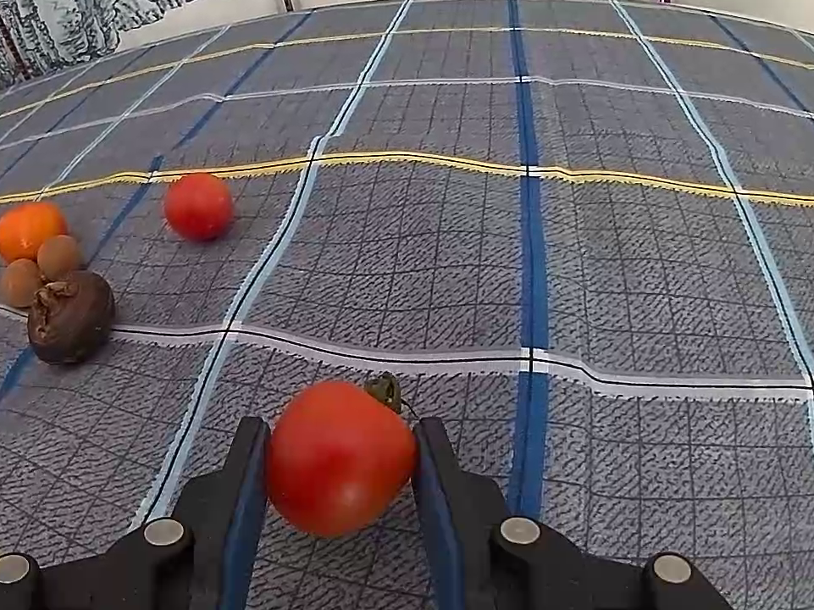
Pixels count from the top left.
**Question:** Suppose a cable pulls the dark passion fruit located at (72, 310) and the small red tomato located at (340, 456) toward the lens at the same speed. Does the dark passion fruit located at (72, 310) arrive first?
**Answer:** no

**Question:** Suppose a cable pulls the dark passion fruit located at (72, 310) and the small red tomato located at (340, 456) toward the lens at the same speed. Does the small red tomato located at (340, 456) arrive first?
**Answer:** yes

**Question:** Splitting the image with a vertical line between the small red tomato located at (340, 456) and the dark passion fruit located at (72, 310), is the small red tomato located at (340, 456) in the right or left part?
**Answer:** right

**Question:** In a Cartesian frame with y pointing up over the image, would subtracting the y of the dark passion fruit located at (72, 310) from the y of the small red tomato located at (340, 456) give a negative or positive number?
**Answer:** negative

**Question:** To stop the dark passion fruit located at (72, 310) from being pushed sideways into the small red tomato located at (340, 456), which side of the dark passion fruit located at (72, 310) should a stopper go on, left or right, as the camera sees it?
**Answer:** right

